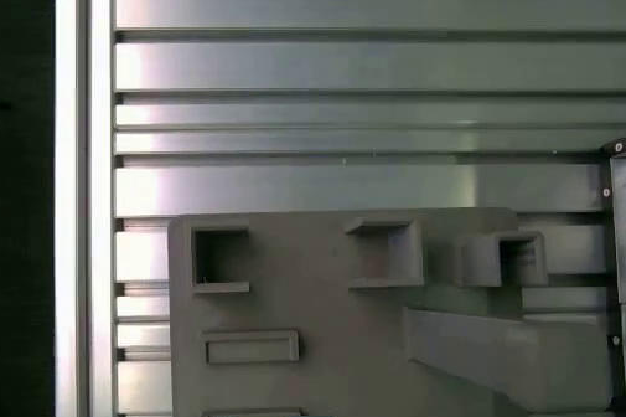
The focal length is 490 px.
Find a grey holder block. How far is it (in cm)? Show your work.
Position in the image: (492, 260)
Opposite edges: (455, 258), (544, 258)
Size in pixels = 544 - 455 = 89 px
Actual size ≈ 4.9 cm
Depth = focal length * actual size / size in pixels = 490 * 4.9 / 89 = 27.0 cm
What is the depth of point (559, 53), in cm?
31.8
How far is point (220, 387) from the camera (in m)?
0.293
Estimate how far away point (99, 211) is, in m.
0.303
